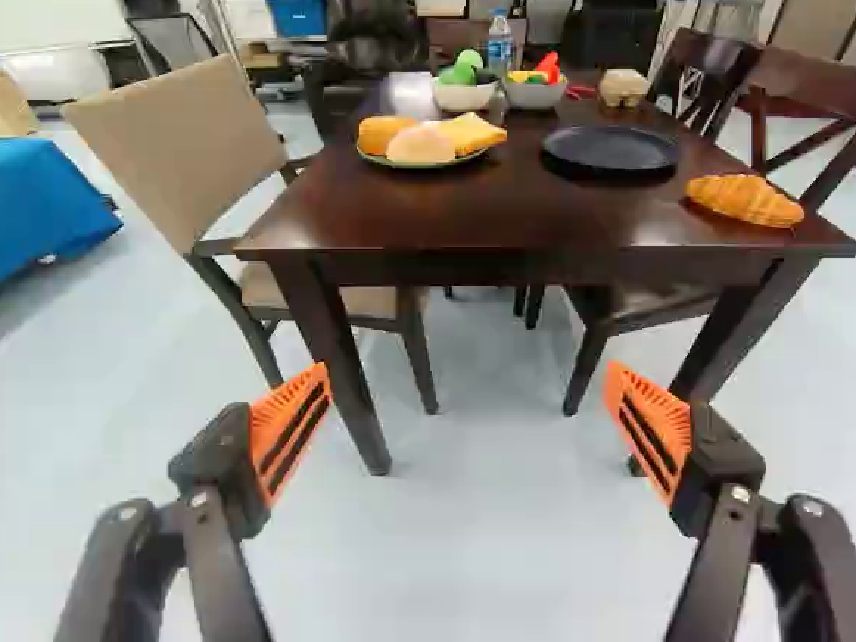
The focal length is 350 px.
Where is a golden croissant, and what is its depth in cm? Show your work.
Pixel: (743, 196)
Opposite edges: (741, 218), (750, 175)
Span in pixels = √((750 - 741)² + (218 - 175)²) = 44 px
Physical span ≈ 6.1 cm
Depth = focal length · physical span / span in pixels = 350 · 6.1 / 44 = 48.5 cm
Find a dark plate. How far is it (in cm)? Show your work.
Pixel: (616, 152)
Opposite edges: (542, 148), (677, 156)
Span in pixels = √((677 - 542)² + (156 - 148)²) = 135 px
Physical span ≈ 24.1 cm
Depth = focal length · physical span / span in pixels = 350 · 24.1 / 135 = 62.5 cm
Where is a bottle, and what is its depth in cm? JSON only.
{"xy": [501, 37], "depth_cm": 89.2}
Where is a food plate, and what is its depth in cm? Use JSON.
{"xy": [475, 155], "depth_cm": 63.4}
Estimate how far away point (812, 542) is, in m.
0.089
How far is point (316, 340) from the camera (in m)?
0.565
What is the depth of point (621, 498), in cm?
86.2
